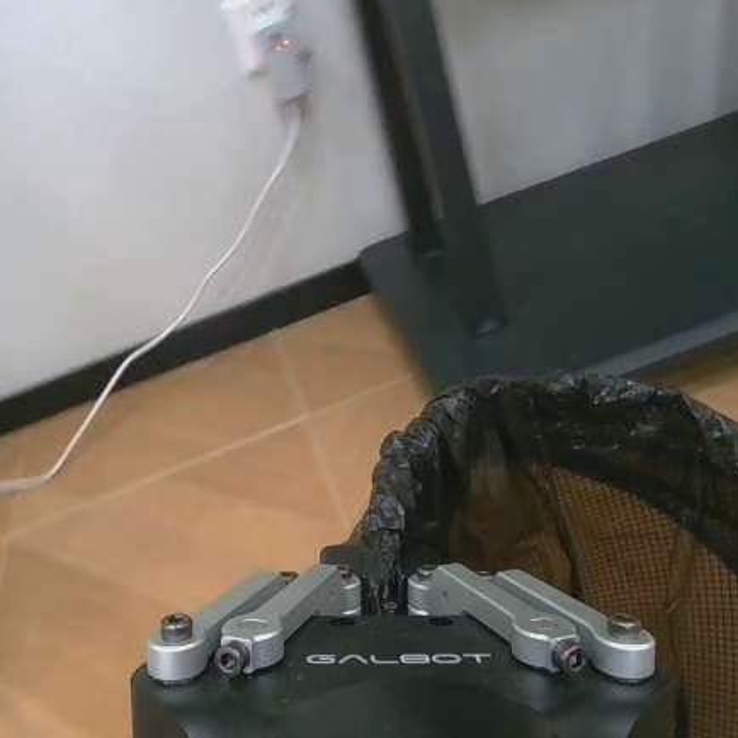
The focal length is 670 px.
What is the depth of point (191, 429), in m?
0.905
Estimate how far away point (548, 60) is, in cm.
91.8
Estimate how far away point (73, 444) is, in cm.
94.9
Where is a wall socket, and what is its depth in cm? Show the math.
Pixel: (247, 24)
Edges: (232, 37), (291, 19)
Size in pixels = sqrt((291 - 232)**2 + (37 - 19)**2) = 62 px
Actual size ~ 7.3 cm
Depth = focal length * actual size / size in pixels = 670 * 7.3 / 62 = 78.9 cm
